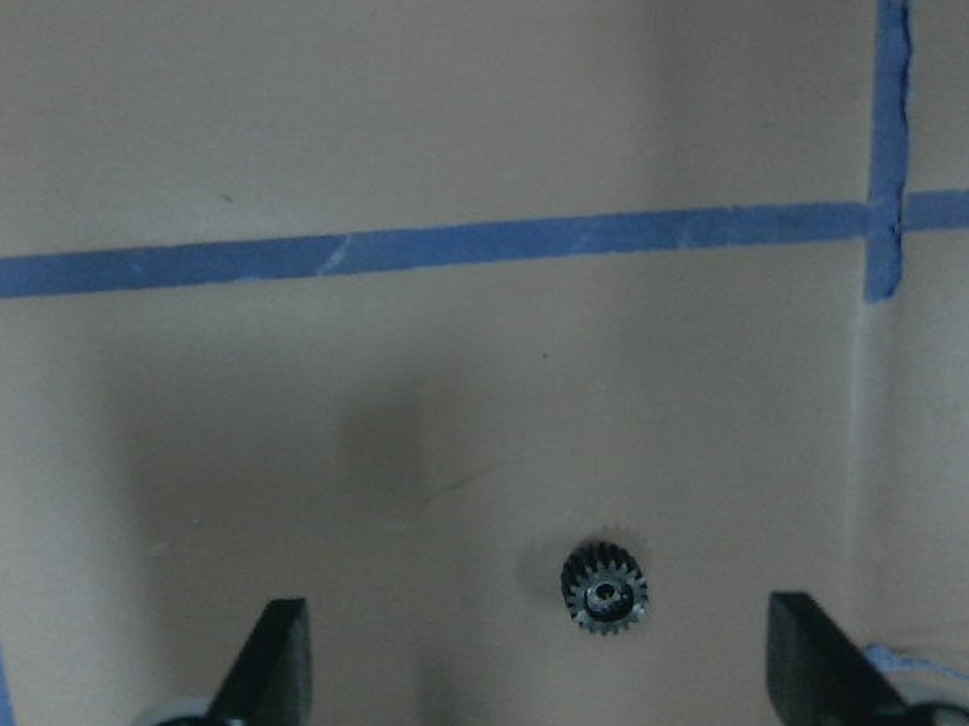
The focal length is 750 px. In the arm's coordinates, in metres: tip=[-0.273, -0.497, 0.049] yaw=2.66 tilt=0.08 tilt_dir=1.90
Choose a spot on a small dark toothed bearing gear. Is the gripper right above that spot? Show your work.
Small dark toothed bearing gear: at (602, 578)
Going straight down, the gripper lands at: (513, 530)
Gap right in the image: about 0.023 m
Gap up in the image: about -0.013 m
Image right, in the arm's axes = (cos(yaw), sin(yaw)) = (cos(2.66), sin(2.66)) = (-0.886, 0.463)
Image up, in the arm's axes = (-sin(yaw), cos(yaw)) = (-0.463, -0.886)
Move = gap right * image right + gap up * image up = 0.023 * (-0.886, 0.463) + (-0.013) * (-0.463, -0.886) = (-0.014, 0.022) m
Goal = tip + move = (-0.273, -0.497) + (-0.014, 0.022) = (-0.287, -0.475) m
Length of the move = sqrt((-0.014)^2 + 0.022^2) = 0.026 m
Lined up (within 0.02 m)? 0.026 >= 0.02, so no
